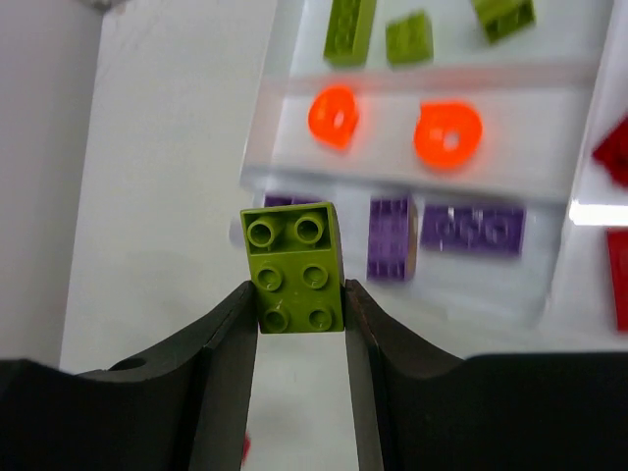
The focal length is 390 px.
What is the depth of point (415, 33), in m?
0.28
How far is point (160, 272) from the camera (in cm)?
47.6
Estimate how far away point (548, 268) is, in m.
0.24
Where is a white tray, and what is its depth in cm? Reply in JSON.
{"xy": [528, 83], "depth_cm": 25.2}
